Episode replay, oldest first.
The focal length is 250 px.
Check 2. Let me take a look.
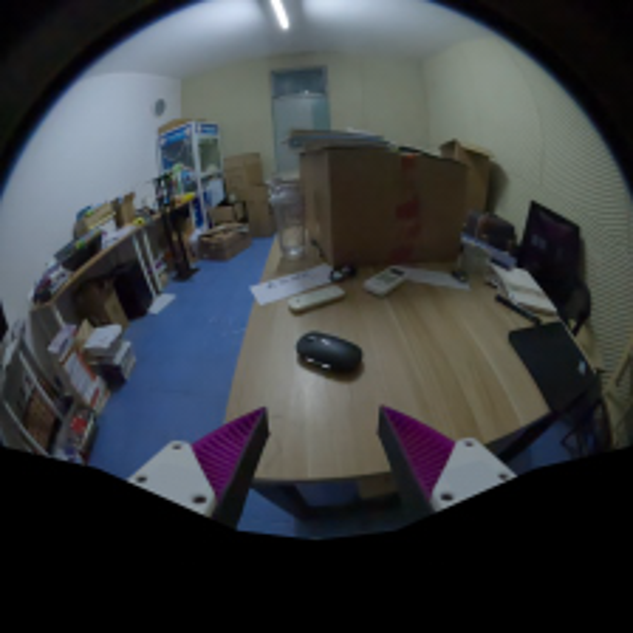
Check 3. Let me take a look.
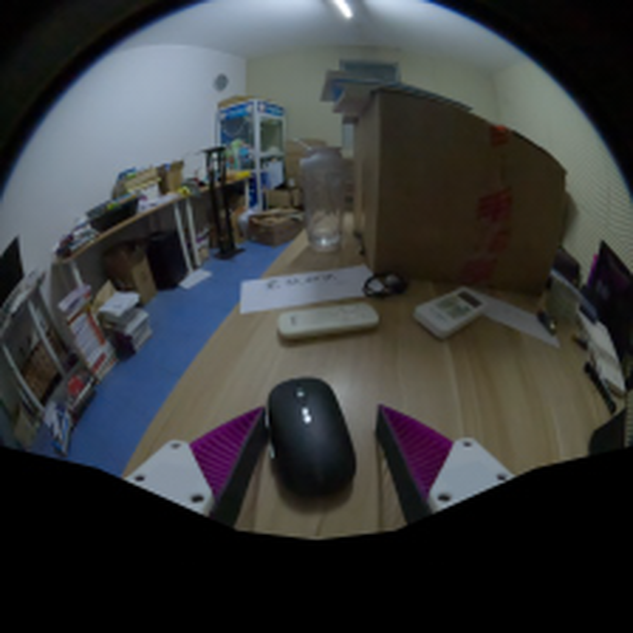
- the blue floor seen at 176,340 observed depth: 135.6 cm
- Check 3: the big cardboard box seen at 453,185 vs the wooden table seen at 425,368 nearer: The wooden table
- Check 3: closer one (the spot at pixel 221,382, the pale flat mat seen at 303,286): The spot at pixel 221,382
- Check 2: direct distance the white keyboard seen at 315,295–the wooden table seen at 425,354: 25.0 cm
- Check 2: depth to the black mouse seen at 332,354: 34.8 cm
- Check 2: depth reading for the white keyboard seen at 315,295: 51.0 cm
